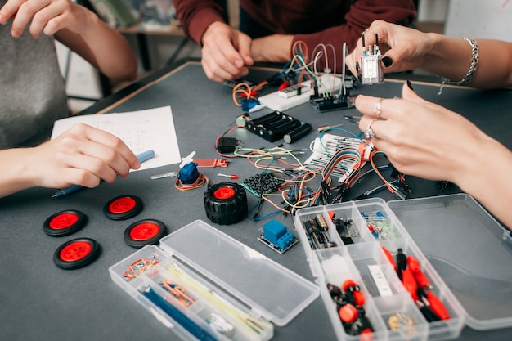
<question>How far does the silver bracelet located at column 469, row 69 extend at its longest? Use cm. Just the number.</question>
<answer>8.5</answer>
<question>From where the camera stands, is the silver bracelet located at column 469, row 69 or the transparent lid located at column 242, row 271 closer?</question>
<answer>transparent lid</answer>
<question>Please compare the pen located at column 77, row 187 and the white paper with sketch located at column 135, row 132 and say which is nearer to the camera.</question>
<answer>pen</answer>
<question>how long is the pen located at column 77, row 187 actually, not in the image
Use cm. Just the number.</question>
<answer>13.6</answer>
